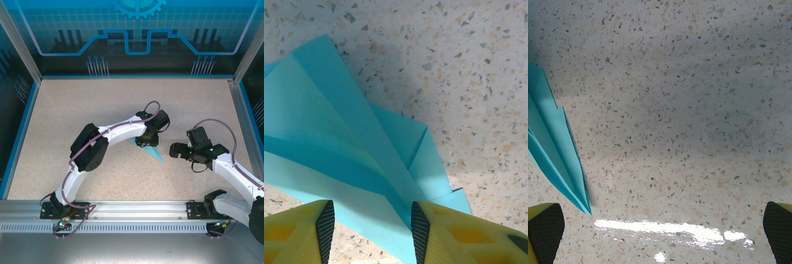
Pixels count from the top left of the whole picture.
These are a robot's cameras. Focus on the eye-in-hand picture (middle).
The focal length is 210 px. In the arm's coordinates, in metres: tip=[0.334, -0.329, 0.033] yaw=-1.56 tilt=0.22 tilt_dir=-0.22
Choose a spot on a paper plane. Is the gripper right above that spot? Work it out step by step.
Paper plane: pixel (331, 131)
Spot straight below the gripper: (370, 187)
Offset right in the picture ≈ -0.020 m
Offset up in the picture ≈ 0.030 m
Picture right, in the arm's axes = (cos(yaw), sin(yaw)) = (cos(-1.56), sin(-1.56)) = (0.011, -1.000)
Picture up, in the arm's axes = (-sin(yaw), cos(yaw)) = (1.000, 0.011)
Move = offset right × picture right + offset up × picture up = -0.020 × (0.011, -1.000) + 0.030 × (1.000, 0.011) = (0.030, 0.020) m
Goal = tip + move = (0.334, -0.329) + (0.030, 0.020) = (0.364, -0.309) m
Length of the move = √(0.030² + 0.020²) = 0.036 m
Lined up (within 0.02 m)? 0.036 ≥ 0.02, so no
